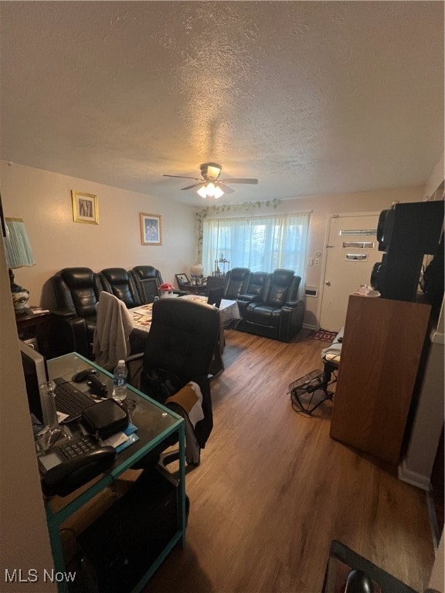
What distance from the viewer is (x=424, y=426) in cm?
149

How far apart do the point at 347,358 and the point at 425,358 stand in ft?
1.57

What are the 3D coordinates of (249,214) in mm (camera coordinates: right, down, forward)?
(564, -1692, 4816)

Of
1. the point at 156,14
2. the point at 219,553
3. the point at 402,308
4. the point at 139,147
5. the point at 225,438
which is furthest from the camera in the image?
the point at 139,147

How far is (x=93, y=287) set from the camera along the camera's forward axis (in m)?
3.60

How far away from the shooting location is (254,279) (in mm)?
4633

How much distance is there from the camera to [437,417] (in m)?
1.45

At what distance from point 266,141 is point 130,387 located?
224 centimetres

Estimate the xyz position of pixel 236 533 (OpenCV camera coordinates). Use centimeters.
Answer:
(8, 127, 126)

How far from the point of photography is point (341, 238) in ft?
12.8

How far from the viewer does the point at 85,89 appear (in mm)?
1448

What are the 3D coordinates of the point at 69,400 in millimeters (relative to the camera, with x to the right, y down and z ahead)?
(-763, 519, 1171)

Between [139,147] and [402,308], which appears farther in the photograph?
[139,147]

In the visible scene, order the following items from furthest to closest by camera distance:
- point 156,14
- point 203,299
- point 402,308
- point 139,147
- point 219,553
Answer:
point 203,299 → point 139,147 → point 402,308 → point 219,553 → point 156,14

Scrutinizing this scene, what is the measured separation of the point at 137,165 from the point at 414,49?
2622mm

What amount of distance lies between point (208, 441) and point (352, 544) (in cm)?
102

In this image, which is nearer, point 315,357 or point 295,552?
point 295,552

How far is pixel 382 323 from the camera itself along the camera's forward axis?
1598 mm

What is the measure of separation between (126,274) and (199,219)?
2.36 metres

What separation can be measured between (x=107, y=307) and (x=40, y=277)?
1.80 metres

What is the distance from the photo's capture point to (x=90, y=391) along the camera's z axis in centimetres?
127

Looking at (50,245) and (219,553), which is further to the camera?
(50,245)

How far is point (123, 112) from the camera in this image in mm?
1677
